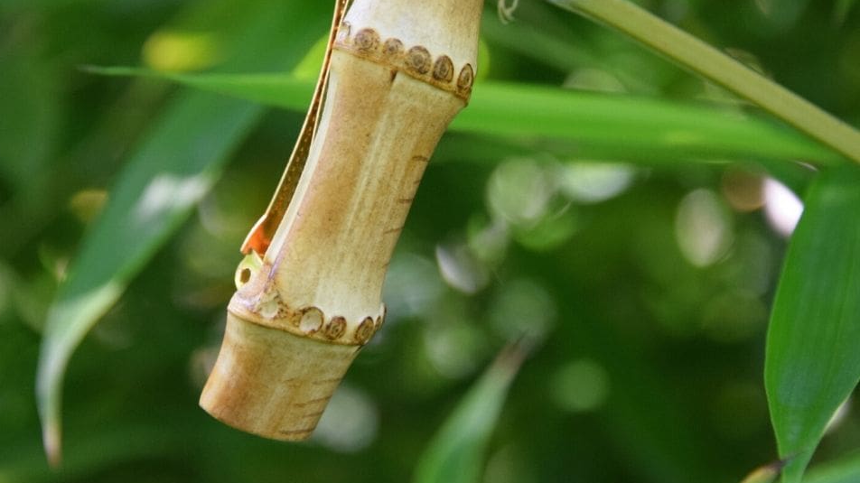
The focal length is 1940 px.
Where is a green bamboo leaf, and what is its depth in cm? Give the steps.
Pixel: (568, 119)
Opposite edges: (112, 73), (832, 154)
Apparent size = √((832 - 112)² + (154 - 73)²) = 725 px
Real size ≈ 10.6 cm
Distance from the camera = focal length · real size / apparent size = 1940 · 10.6 / 725 = 28.4 cm
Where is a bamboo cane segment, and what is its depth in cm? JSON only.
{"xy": [382, 58], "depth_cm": 20.9}
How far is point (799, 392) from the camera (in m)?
0.248
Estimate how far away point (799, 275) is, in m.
0.263
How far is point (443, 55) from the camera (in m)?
0.211
